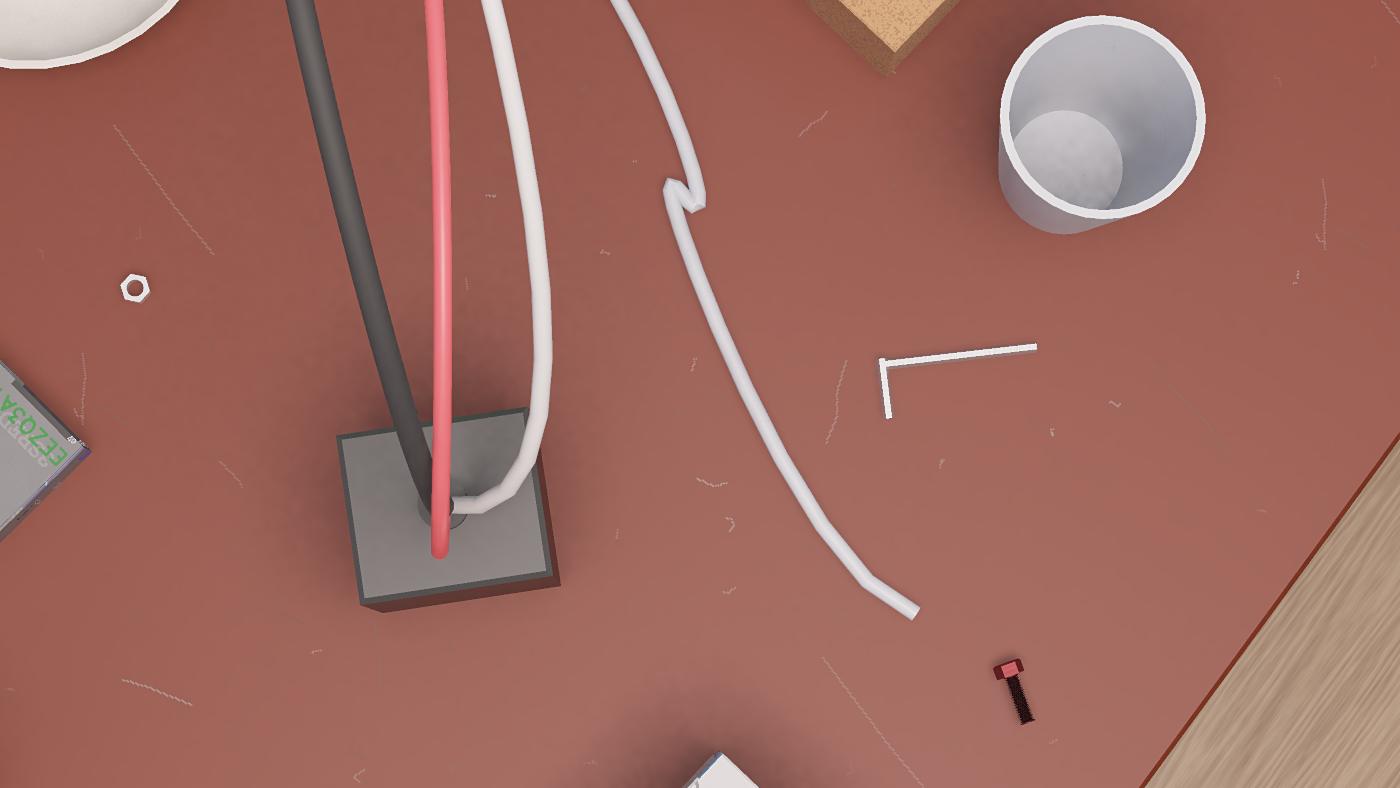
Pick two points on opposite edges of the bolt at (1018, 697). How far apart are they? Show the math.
True span ≈ 2.4 cm
Endpoints: (1006, 662), (1027, 722)
Apparent span = √((1027 − 1006)² + (722 − 662)²) = 64 px
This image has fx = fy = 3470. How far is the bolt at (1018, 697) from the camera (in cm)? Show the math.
Depth = focal length × true span / apparent span = 3470 × 2.4 / 64 = 130.1 cm
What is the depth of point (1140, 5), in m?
1.304
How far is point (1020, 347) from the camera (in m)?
1.288
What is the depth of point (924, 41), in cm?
130.1
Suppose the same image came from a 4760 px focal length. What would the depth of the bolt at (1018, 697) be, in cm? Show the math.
Depth = focal length × true span / apparent span = 4760 × 2.4 / 64 = 178.5 cm
